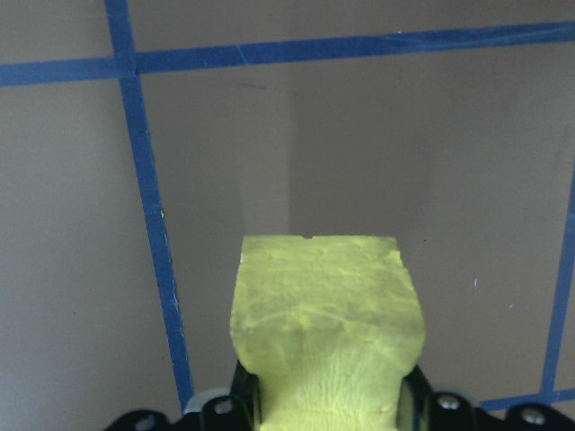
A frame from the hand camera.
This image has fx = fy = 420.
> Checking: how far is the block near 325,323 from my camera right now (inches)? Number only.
4.9
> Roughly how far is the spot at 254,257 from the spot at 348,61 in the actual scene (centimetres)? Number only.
11.4
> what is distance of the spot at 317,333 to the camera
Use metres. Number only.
0.123
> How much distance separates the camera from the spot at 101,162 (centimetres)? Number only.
21.4
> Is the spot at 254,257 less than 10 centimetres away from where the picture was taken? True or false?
false
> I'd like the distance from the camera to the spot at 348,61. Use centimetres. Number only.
20.9
